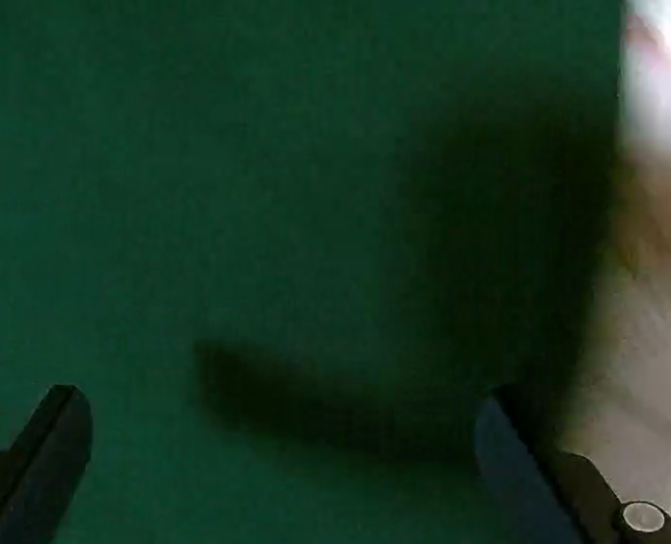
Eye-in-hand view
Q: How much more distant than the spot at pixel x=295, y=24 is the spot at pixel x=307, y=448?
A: approx. 2.3 centimetres
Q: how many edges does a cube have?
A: A cube has 12 edges.
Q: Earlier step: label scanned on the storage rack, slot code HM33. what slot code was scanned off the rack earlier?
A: The slot code scanned was HM33.
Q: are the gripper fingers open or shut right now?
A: The fingers are open, with a clear gap between them.
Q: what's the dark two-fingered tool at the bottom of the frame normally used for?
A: It's used for grasping and holding objects.
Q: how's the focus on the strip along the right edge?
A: Very blurry
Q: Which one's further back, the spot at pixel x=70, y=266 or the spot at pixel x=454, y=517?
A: the spot at pixel x=70, y=266
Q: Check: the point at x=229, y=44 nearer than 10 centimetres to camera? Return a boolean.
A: false
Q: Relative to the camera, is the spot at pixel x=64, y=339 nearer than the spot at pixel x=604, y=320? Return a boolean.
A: false
